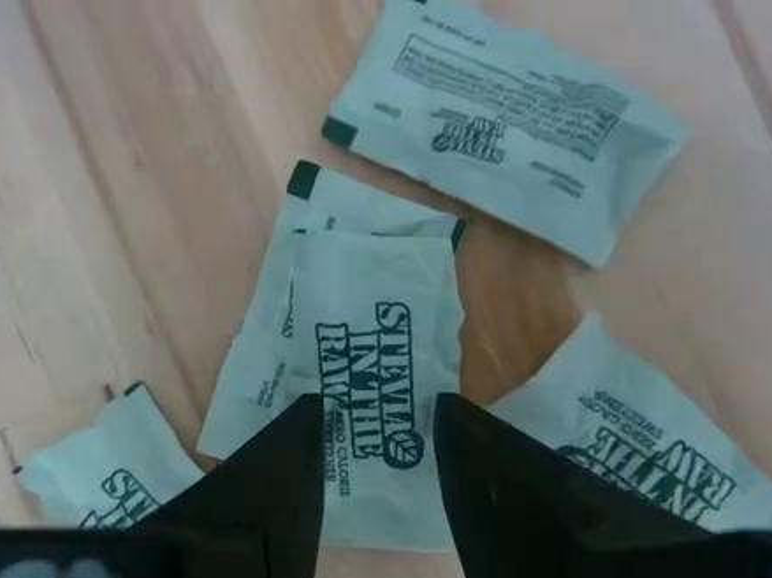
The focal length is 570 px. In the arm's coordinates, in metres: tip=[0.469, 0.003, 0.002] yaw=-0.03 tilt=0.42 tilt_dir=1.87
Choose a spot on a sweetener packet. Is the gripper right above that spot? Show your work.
Sweetener packet: at (377, 306)
Going straight down, the gripper lands at: (385, 420)
Gap right in the image: about -0.002 m
Gap up in the image: about 0.021 m
Image right, in the arm's axes = (cos(yaw), sin(yaw)) = (cos(-0.03), sin(-0.03)) = (1.000, -0.030)
Image up, in the arm's axes = (-sin(yaw), cos(yaw)) = (0.030, 1.000)
Move = gap right * image right + gap up * image up = -0.002 * (1.000, -0.030) + 0.021 * (0.030, 1.000) = (-0.001, 0.021) m
New position = tip + move = (0.469, 0.003) + (-0.001, 0.021) = (0.468, 0.024) m
Length of the move = sqrt((-0.001)^2 + 0.021^2) = 0.021 m
Lined up (within 0.02 m)? 0.021 >= 0.02, so no
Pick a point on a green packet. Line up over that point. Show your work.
Green packet: at (472, 106)
Going straight down, the gripper lands at: (385, 420)
Gap right in the image: about 0.016 m
Gap up in the image: about 0.058 m
Image right, in the arm's axes = (cos(yaw), sin(yaw)) = (cos(-0.03), sin(-0.03)) = (1.000, -0.030)
Image up, in the arm's axes = (-sin(yaw), cos(yaw)) = (0.030, 1.000)
Move = gap right * image right + gap up * image up = 0.016 * (1.000, -0.030) + 0.058 * (0.030, 1.000) = (0.018, 0.058) m
New position = tip + move = (0.469, 0.003) + (0.018, 0.058) = (0.487, 0.061) m
Length of the move = sqrt(0.018^2 + 0.058^2) = 0.061 m
Lined up already (within 0.02 m)? 0.061 >= 0.02, so no
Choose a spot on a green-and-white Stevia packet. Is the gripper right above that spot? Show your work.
Green-and-white Stevia packet: at (600, 406)
Going straight down, the gripper lands at: (385, 420)
Gap right in the image: about 0.038 m
Gap up in the image: about 0.003 m
Image right, in the arm's axes = (cos(yaw), sin(yaw)) = (cos(-0.03), sin(-0.03)) = (1.000, -0.030)
Image up, in the arm's axes = (-sin(yaw), cos(yaw)) = (0.030, 1.000)
Move = gap right * image right + gap up * image up = 0.038 * (1.000, -0.030) + 0.003 * (0.030, 1.000) = (0.038, 0.002) m
New position = tip + move = (0.469, 0.003) + (0.038, 0.002) = (0.507, 0.005) m
Length of the move = sqrt(0.038^2 + 0.002^2) = 0.038 m
Lined up (within 0.02 m)? 0.038 >= 0.02, so no
